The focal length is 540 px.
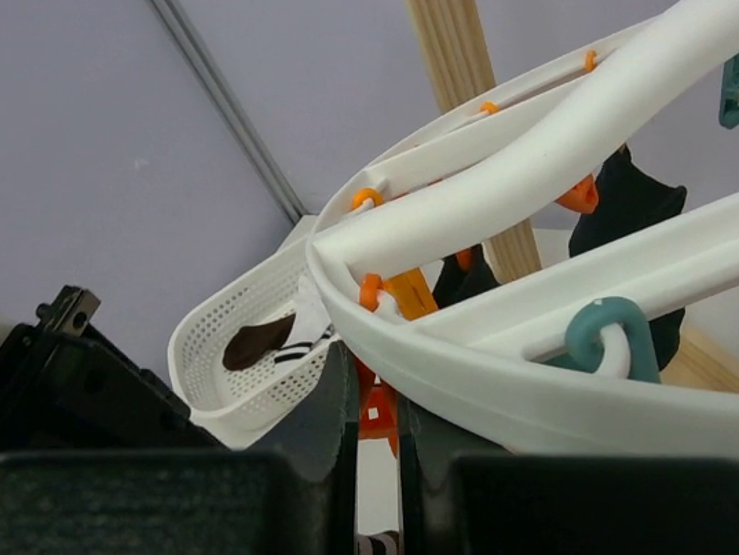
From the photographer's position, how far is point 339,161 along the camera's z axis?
0.927 meters

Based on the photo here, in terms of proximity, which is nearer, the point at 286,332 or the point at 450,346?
the point at 450,346

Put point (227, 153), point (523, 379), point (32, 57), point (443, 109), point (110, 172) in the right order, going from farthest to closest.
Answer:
point (227, 153) → point (110, 172) → point (32, 57) → point (443, 109) → point (523, 379)

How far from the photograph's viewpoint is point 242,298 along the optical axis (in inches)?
34.17

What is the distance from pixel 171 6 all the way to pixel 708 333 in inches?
33.86

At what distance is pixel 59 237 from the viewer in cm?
75.5

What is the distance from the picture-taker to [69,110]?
2.443 ft

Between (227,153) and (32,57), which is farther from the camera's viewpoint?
(227,153)

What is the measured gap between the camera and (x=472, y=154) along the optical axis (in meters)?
0.231

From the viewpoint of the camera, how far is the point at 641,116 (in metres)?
0.144

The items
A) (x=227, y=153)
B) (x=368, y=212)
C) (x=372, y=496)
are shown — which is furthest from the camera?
(x=227, y=153)

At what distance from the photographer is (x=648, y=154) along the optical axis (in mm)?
636

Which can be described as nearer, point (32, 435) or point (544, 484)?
point (544, 484)

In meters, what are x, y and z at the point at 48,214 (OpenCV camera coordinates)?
(-0.434, -0.086, 0.739)

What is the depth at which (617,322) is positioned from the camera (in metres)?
0.088

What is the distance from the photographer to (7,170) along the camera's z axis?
2.277 feet

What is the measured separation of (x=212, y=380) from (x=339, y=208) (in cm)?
68.9

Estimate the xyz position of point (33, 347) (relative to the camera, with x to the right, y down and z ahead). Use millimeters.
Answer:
(-105, 22, 170)

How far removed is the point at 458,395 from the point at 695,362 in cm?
55.8

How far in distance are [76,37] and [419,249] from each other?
0.785 m

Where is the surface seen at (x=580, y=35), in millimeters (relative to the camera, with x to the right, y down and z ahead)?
(226, -260, 572)

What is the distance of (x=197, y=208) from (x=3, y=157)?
0.294 metres

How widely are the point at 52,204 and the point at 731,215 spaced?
2.694ft
